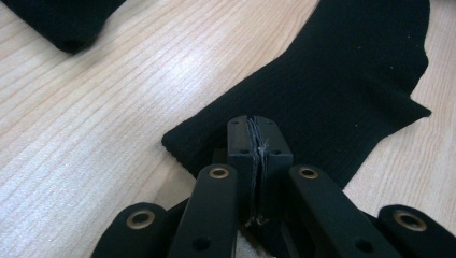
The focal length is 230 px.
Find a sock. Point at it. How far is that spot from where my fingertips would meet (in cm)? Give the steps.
Where the fingertips would meet: at (247, 144), depth ≈ 11.4 cm
Sock: at (331, 90), depth ≈ 13.7 cm
Ahead = object depth - fingertip depth = 13.7 - 11.4 = 2.3 cm
Right of the fingertips ≈ 5.1 cm
Down from the fingertips ≈ -3.0 cm
Total distance = √(ahead² + right² + down²) = √(2.3² + 5.1² + (-3.0)²) = 6.3 cm
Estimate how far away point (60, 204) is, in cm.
9.0
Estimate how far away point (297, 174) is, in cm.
6.9
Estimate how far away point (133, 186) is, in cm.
9.8
